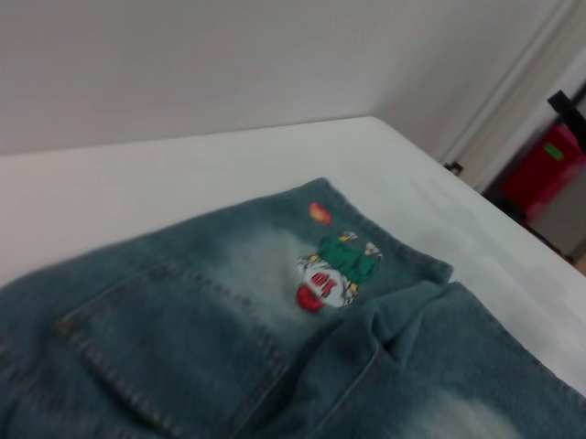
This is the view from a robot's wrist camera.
Measured from the camera, the closer of the surface at (446, 240) and the table seen at (138, 183) is the table seen at (138, 183).
Of the surface at (321, 252) and the shorts seen at (230, 347), the camera is closer to the shorts seen at (230, 347).
The image puts the surface at (515, 385) at a depth of 20.0 inches.
Measured from the camera, the closer of the surface at (372, 212) and the surface at (162, 347) is the surface at (162, 347).
The distance between the lens and the surface at (123, 62) is 17.6 inches.
The surface at (496, 315) sits 23.6 inches from the camera.
